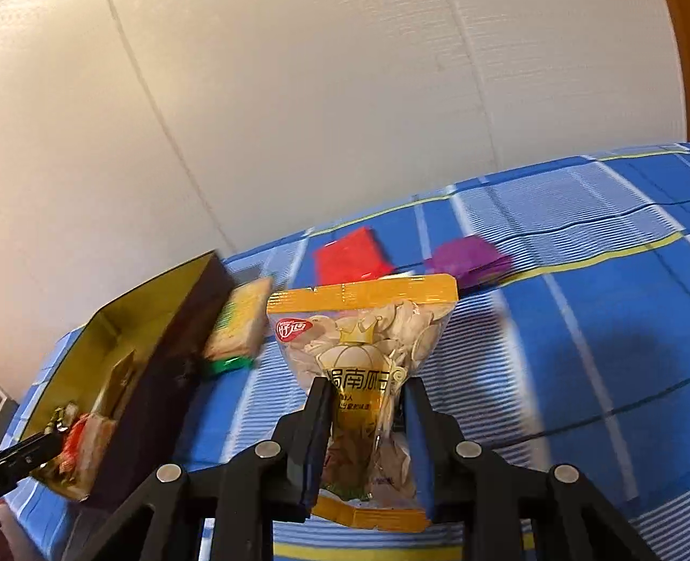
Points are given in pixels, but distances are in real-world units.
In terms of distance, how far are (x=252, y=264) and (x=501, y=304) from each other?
0.289 m

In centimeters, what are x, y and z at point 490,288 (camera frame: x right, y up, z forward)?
(9.6, -0.4, 20.3)

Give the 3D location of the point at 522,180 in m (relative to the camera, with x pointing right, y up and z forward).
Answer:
(0.183, 0.107, 0.299)

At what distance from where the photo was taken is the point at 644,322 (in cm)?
12.6

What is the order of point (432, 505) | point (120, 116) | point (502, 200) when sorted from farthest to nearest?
point (120, 116), point (502, 200), point (432, 505)

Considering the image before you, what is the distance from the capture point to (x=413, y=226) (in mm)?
308

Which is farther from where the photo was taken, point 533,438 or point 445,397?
point 445,397

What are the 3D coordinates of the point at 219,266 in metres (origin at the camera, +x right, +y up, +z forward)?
(-0.128, 0.016, 0.321)

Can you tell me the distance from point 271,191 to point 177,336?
252 millimetres

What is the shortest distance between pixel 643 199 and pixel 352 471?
311 millimetres

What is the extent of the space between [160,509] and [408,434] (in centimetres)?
7.7

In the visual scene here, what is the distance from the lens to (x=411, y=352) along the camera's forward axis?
0.372 feet

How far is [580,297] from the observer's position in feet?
0.535

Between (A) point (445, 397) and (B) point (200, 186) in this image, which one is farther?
(B) point (200, 186)

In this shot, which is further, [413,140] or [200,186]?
[200,186]

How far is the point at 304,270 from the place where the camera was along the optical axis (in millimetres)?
322

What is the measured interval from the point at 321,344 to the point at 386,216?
246 millimetres

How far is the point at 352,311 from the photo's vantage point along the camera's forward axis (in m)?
0.130

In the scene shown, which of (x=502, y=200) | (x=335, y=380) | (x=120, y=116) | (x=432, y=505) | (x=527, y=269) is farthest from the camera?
(x=120, y=116)

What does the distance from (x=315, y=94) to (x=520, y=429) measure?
38.2 centimetres

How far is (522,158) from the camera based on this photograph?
0.359 meters

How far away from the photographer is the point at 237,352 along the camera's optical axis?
0.239 m

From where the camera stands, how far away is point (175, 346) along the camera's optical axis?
0.230 meters
